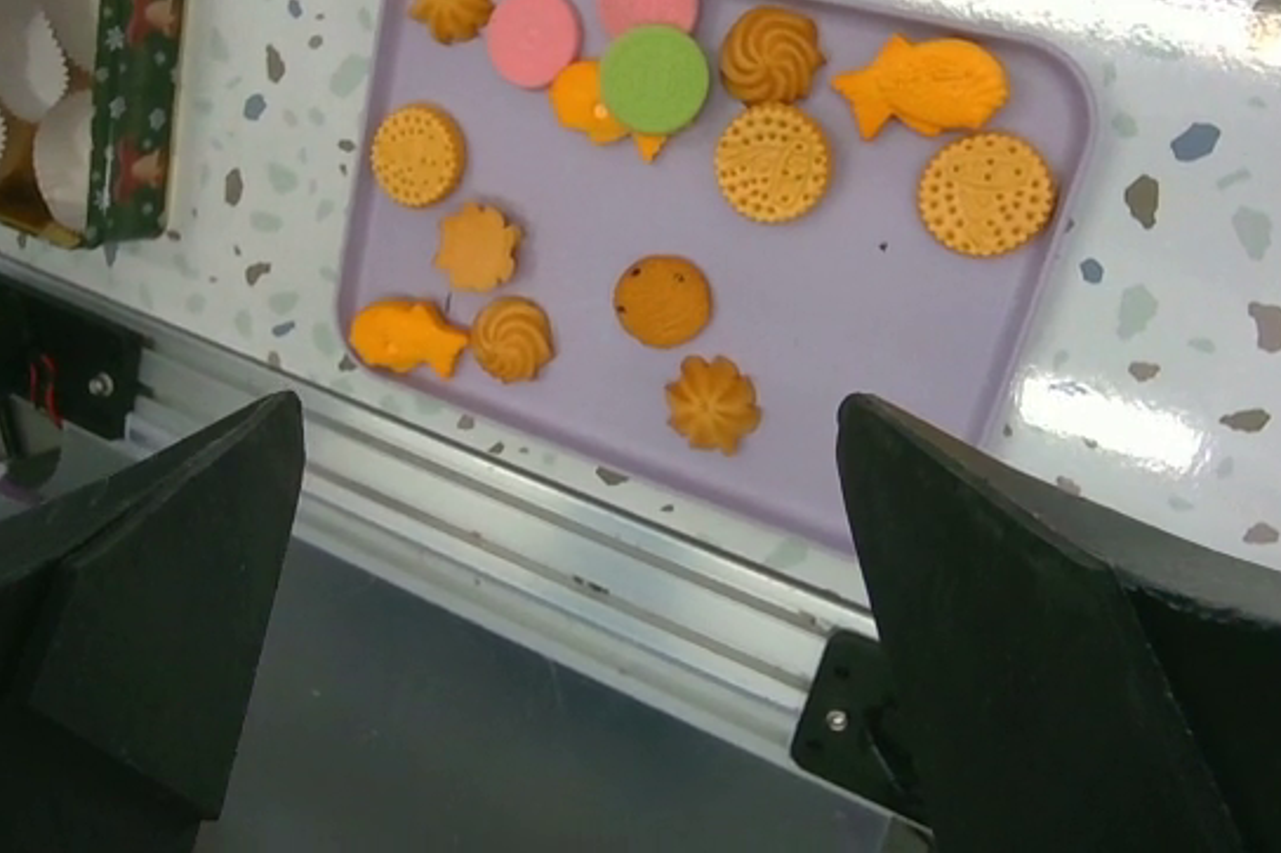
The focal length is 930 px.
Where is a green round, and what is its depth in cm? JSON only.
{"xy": [655, 74], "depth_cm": 37.6}
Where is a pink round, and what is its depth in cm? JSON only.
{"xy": [535, 34], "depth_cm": 40.7}
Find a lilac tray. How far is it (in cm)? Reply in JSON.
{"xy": [844, 300], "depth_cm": 38.3}
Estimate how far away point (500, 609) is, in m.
0.473
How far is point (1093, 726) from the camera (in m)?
0.075
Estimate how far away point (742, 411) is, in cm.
40.1
